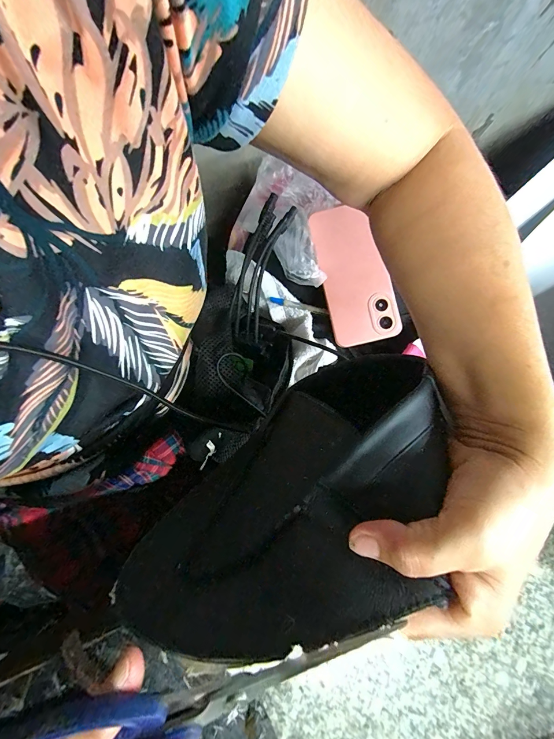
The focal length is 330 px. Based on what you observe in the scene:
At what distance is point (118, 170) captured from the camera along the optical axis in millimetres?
163

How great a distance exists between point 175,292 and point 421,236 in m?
0.169

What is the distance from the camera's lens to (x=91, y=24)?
119mm

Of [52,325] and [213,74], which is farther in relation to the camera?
[52,325]

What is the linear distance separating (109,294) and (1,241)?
66 millimetres

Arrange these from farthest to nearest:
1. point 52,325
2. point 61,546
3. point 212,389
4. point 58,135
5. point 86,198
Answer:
point 61,546, point 212,389, point 52,325, point 86,198, point 58,135

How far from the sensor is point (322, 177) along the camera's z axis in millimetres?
224

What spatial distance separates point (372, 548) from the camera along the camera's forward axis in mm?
155

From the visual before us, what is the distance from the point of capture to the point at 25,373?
20.3 centimetres

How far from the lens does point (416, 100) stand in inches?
7.44

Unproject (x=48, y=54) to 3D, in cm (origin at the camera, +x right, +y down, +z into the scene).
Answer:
(-8.4, -11.6, 12.0)

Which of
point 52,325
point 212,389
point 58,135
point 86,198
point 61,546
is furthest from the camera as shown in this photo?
point 61,546

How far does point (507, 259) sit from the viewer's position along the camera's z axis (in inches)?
7.45

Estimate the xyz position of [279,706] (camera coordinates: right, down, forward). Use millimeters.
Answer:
(1, 250, 241)

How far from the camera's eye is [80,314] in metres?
0.212

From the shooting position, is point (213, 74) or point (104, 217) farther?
point (104, 217)

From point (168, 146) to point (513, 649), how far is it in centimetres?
42.1

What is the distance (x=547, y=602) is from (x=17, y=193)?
1.466 feet

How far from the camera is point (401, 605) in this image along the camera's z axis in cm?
14.5

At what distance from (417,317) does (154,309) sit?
187 millimetres

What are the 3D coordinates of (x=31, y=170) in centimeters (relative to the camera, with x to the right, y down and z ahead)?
(-10.7, -8.6, 14.2)

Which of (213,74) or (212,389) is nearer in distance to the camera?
(213,74)

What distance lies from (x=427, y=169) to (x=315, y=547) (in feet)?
0.777
